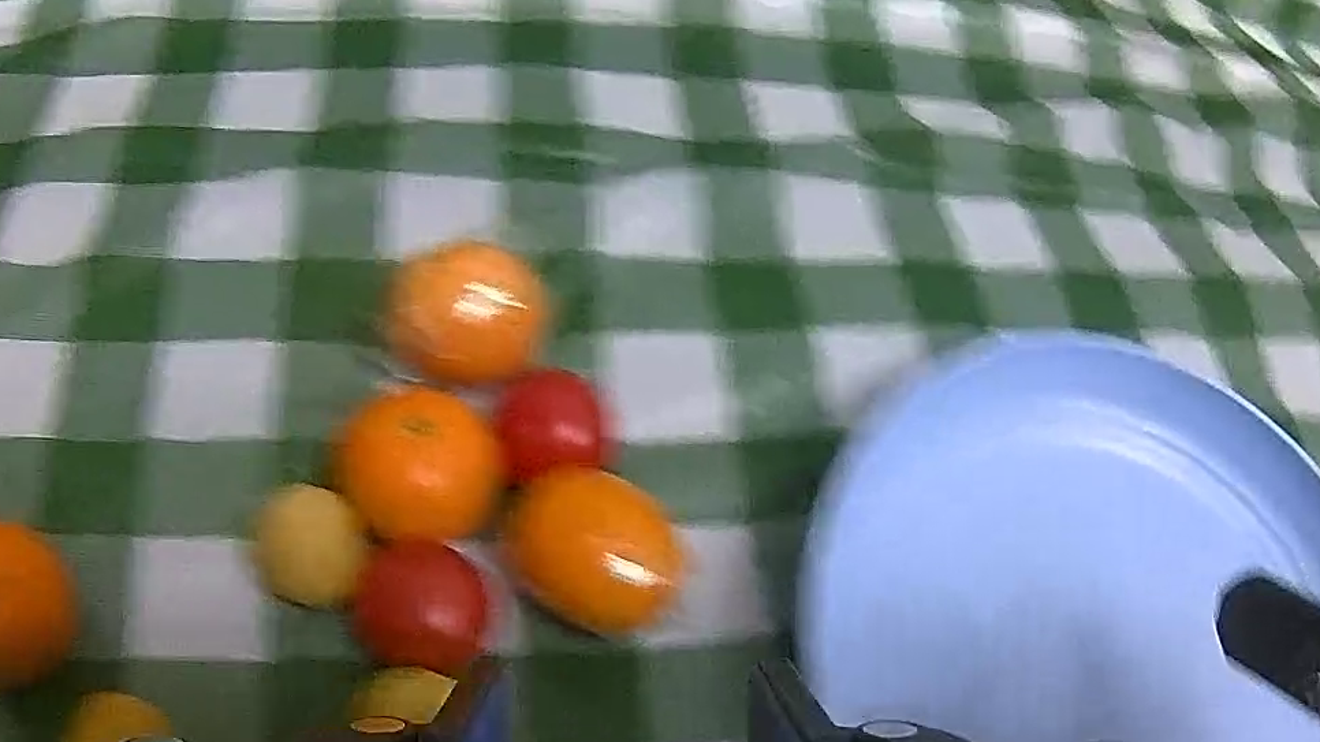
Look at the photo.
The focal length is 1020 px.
the small orange fruit at [418, 465] measured width ... 1.5 inches
farther from camera (the round pale blue plastic plate vs the small orange fruit at [418, 465]) ... the round pale blue plastic plate
